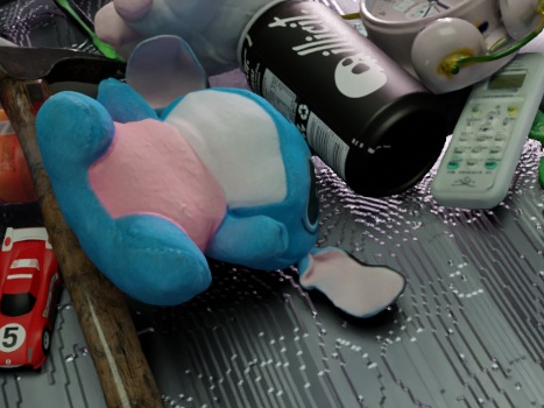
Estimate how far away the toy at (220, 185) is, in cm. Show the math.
Edges: (37, 113), (403, 286)
Actual size ~ 23.2 cm
Apparent size = sqrt((403 - 37)**2 + (286 - 113)**2) = 405 px
Focal length ~ 1070 px
Depth = focal length * actual size / apparent size = 1070 * 23.2 / 405 = 61.3 cm
